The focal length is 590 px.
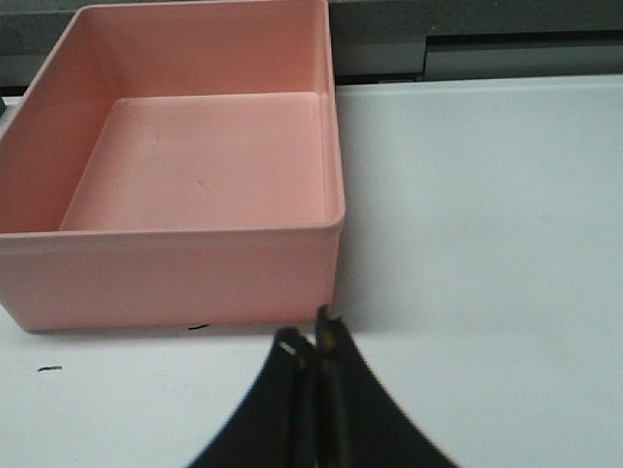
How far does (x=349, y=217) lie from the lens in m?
0.489

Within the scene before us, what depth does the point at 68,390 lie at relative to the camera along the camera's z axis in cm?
38.0

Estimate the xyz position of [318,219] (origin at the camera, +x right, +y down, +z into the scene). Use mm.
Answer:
(6, -12, 485)

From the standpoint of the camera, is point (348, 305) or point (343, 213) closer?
point (343, 213)

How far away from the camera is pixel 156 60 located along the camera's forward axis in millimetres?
591

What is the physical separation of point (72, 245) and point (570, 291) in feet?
1.107

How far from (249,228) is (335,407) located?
258 mm

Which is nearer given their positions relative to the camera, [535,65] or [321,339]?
[321,339]

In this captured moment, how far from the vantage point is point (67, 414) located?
0.369m

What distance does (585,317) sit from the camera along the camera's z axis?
1.353ft

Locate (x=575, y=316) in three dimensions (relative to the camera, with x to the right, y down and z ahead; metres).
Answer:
(0.181, 0.056, 0.413)

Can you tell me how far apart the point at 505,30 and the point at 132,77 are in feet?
1.259

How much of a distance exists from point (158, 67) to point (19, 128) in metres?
0.201

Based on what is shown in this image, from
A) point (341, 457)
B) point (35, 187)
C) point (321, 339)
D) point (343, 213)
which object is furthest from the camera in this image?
point (35, 187)

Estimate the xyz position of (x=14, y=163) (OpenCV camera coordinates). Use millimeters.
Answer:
(-212, -50, 419)

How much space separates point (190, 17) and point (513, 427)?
0.448 m

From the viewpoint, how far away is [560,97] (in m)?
0.607

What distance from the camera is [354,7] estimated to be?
57.6 cm

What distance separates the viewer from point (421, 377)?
1.253ft

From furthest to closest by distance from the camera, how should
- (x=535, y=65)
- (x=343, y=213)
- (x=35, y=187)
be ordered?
(x=535, y=65) → (x=35, y=187) → (x=343, y=213)

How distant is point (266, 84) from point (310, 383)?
55.1 centimetres

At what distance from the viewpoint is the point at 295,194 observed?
1.666 ft

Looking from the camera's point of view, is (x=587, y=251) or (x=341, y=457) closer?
(x=341, y=457)
